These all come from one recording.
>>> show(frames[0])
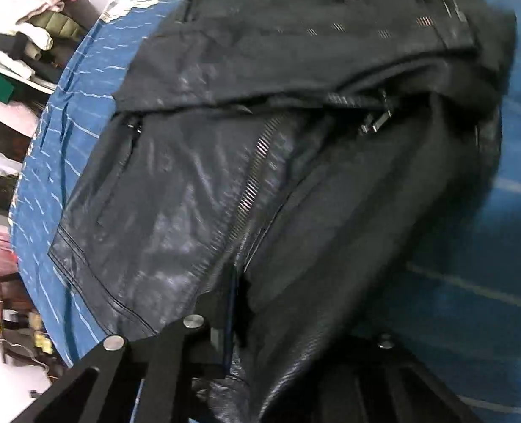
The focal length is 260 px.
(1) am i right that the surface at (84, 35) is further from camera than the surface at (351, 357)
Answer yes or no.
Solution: Yes
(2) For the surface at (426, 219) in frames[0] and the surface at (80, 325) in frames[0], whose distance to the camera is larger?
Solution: The surface at (80, 325) in frames[0] is further away.
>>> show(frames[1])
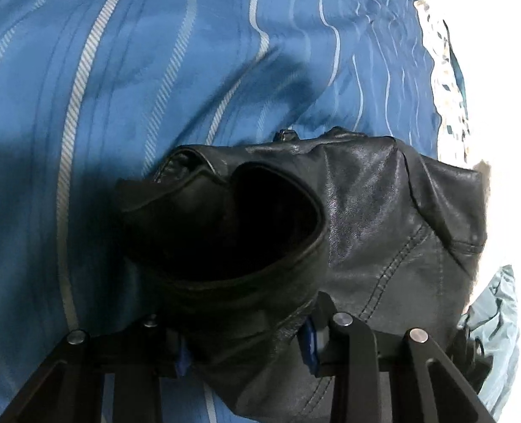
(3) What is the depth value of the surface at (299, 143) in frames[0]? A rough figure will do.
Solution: That's 162mm.
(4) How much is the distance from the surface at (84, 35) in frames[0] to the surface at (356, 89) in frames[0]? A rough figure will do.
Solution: They're about 1918mm apart.
